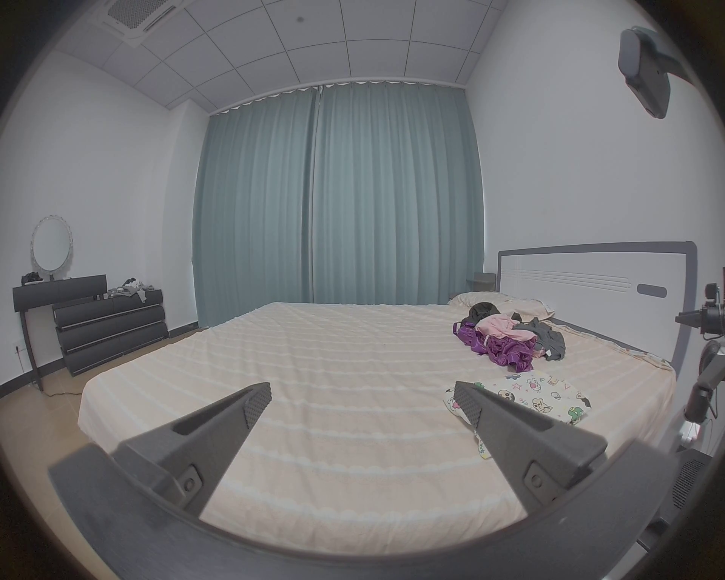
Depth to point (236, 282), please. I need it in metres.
~1.88 metres
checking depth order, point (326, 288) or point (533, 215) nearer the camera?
point (533, 215)
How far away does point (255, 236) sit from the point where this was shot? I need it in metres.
~1.82 metres
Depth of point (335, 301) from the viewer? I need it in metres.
~1.86 metres
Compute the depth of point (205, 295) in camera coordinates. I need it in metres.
~1.93 metres
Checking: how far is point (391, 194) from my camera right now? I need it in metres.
~1.73 metres
